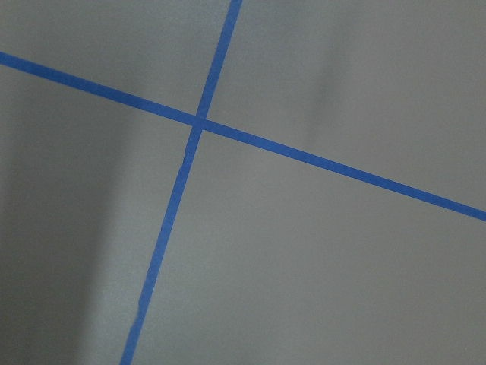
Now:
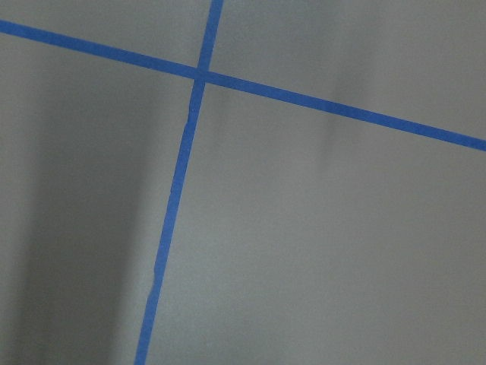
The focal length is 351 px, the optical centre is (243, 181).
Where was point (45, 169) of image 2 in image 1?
[40, 202]
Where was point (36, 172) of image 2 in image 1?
[32, 204]
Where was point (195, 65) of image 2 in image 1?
[194, 113]
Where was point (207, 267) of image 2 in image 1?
[191, 301]
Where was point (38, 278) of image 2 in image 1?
[24, 307]
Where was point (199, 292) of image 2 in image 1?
[181, 325]
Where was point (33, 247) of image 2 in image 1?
[21, 277]
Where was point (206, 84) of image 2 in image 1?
[203, 131]
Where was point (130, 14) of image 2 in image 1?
[136, 62]
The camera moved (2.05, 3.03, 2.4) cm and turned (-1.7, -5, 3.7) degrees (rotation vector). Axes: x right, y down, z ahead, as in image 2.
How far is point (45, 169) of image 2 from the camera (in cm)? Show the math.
Same point in image 1: (40, 202)
Lens distortion: small
With the camera's turn undone = (40, 202) rotated by (1.7, 5, -3.7) degrees = (81, 202)
Shift in x = 81 - 45 = 36 px
Pixels from centre = 81 - 243 = -162 px
Depth = (focal length * move right - pixels from centre * move ahead) / shift = (351 * 2.05 - (-162) * 2.4) / 36 = (719.55 - (-388.8)) / 36 = 1108.35 / 36 = 30.8 cm
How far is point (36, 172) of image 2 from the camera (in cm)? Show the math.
Same point in image 1: (32, 204)
Lens distortion: small
With the camera's turn undone = (32, 204) rotated by (1.7, 5, -3.7) degrees = (74, 205)
Shift in x = 74 - 36 = 38 px
Pixels from centre = 74 - 243 = -169 px
Depth = (focal length * move right - pixels from centre * move ahead) / shift = (351 * 2.05 - (-169) * 2.4) / 38 = (719.55 - (-405.6)) / 38 = 1125.15 / 38 = 29.6 cm
